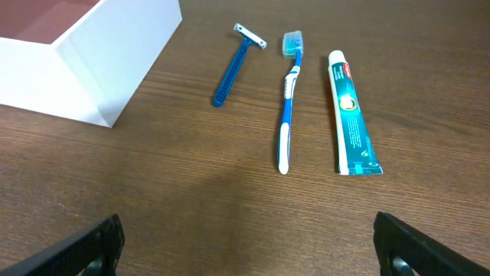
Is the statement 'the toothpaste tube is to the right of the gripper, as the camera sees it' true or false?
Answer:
True
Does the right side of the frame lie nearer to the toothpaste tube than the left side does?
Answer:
Yes
